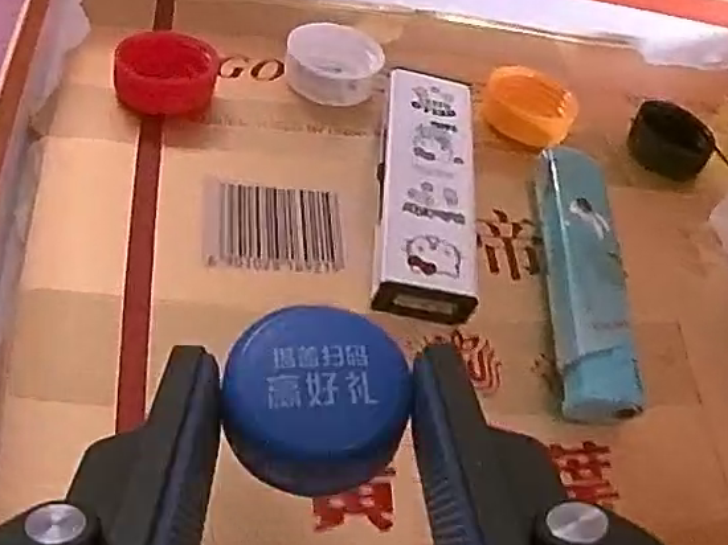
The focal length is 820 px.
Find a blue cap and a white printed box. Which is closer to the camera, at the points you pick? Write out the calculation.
Blue cap: at (318, 396), depth ≈ 11.5 cm
White printed box: at (428, 214), depth ≈ 20.4 cm
Compare the depths: 11.5 < 20.4
Answer: blue cap
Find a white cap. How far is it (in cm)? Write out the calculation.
Position in the image: (335, 65)
Edge pixels: (285, 65), (384, 65)
Apparent size = 384 − 285 = 99 px
True size ≈ 3.1 cm
Depth = focal length × true size / apparent size = 820 × 3.1 / 99 = 25.7 cm
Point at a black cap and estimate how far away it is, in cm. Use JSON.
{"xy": [673, 138], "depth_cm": 26.5}
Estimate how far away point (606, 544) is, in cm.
7.4
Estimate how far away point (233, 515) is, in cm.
15.7
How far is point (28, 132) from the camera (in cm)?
21.0
